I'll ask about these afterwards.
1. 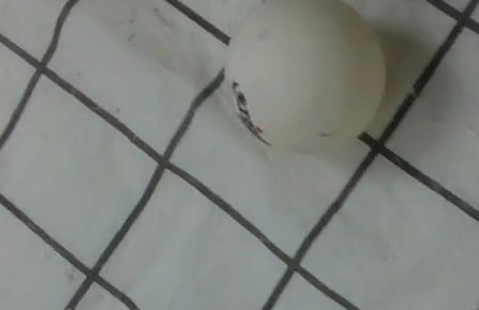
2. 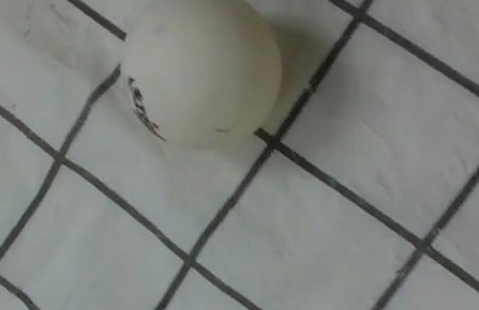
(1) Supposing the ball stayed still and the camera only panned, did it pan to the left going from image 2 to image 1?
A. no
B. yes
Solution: B
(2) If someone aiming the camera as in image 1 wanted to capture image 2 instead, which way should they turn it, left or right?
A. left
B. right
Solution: B
